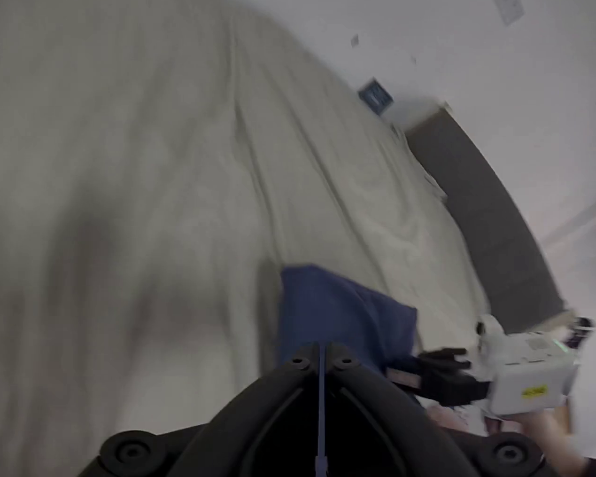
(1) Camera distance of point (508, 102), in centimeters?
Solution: 118.9 cm
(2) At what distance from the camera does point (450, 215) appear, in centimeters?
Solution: 95.7 cm
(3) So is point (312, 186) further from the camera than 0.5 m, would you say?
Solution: no
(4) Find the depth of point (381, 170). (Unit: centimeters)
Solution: 64.7 cm
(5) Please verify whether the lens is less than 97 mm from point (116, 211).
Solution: no
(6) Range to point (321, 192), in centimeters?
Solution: 37.3 cm
